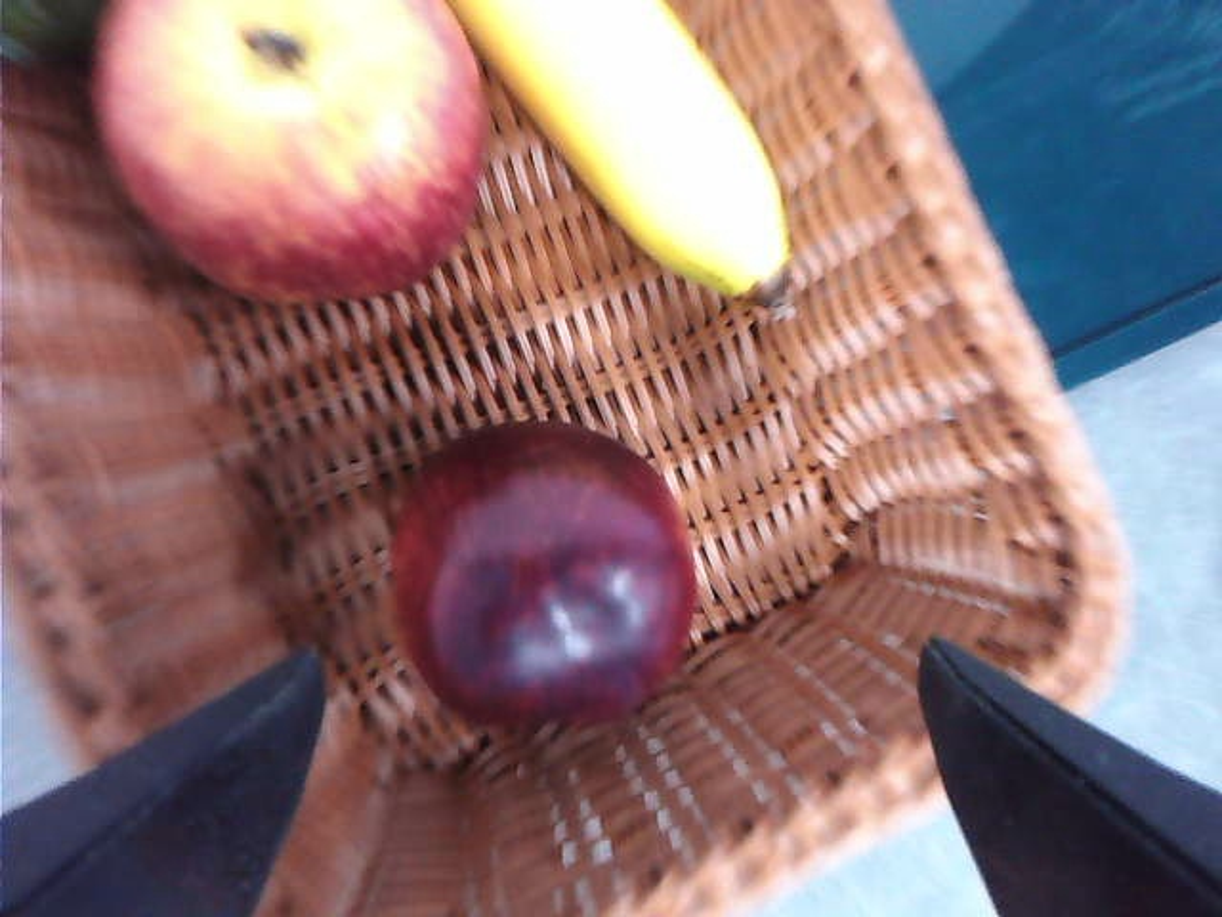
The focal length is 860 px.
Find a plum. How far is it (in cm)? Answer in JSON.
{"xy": [545, 572], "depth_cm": 15.3}
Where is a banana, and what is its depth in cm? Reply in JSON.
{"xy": [642, 132], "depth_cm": 18.4}
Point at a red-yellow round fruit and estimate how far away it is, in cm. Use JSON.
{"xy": [287, 144], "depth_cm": 14.8}
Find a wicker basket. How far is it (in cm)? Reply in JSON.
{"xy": [900, 480], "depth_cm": 20.8}
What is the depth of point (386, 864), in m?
0.182
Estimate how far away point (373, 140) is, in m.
0.152
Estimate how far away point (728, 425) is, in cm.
22.4
